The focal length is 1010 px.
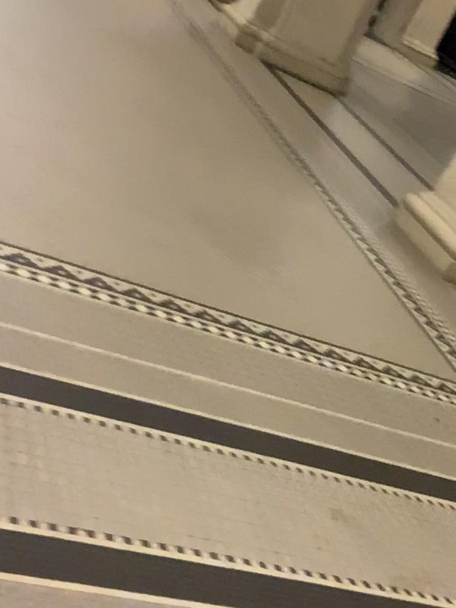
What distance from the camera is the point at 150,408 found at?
265 cm

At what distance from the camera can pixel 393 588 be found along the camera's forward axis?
95.0 inches

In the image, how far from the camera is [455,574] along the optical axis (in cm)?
259

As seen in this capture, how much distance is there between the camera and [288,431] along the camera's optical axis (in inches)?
113

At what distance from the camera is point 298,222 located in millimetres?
4770

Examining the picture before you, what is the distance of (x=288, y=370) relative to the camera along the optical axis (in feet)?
10.7

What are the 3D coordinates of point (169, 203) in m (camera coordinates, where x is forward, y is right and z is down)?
(4.18, -0.24, -0.41)

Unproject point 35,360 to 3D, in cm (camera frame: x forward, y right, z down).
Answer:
(260, -48, 14)

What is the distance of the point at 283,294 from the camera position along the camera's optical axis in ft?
12.7

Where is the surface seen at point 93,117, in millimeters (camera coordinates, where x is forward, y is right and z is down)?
(4753, -622, -863)

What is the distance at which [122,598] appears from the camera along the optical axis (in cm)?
196

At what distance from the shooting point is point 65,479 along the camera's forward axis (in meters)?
2.21
